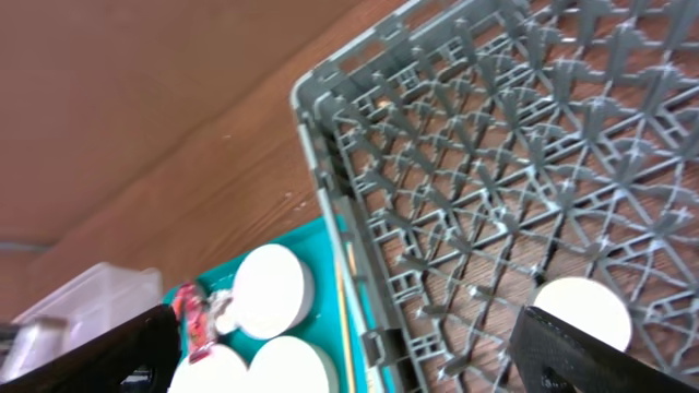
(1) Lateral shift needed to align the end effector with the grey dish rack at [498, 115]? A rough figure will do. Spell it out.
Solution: eighteen centimetres to the right
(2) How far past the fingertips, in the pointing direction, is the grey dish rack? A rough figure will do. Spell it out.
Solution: thirty-five centimetres
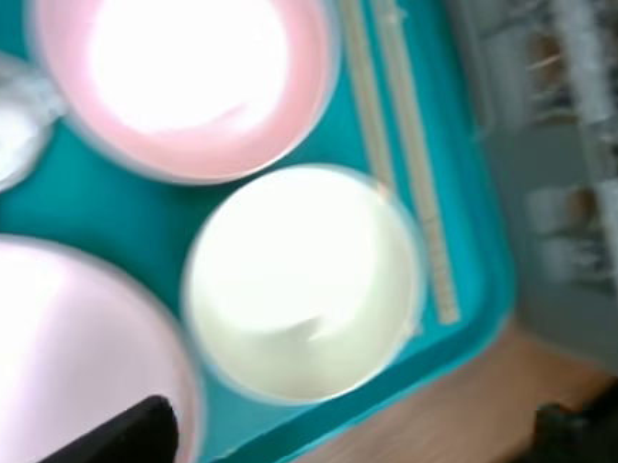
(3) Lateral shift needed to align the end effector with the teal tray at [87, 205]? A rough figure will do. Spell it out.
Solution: fourteen centimetres to the left
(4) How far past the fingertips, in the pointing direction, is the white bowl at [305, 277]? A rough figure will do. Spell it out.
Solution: sixteen centimetres
